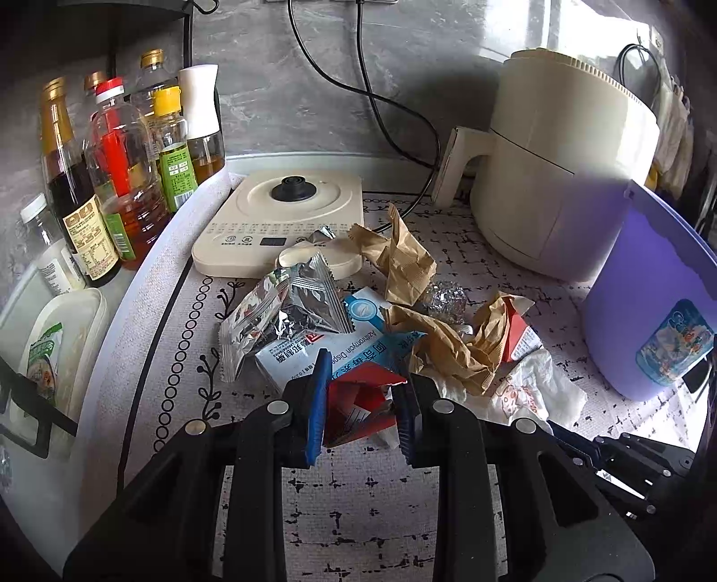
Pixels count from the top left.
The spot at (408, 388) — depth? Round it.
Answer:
9 cm
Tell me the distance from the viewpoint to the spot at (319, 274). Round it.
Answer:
20 cm
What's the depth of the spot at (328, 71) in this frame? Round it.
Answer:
30 cm
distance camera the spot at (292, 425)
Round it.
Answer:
7 cm
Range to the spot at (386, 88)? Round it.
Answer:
32 cm
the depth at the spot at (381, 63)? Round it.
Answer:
29 cm
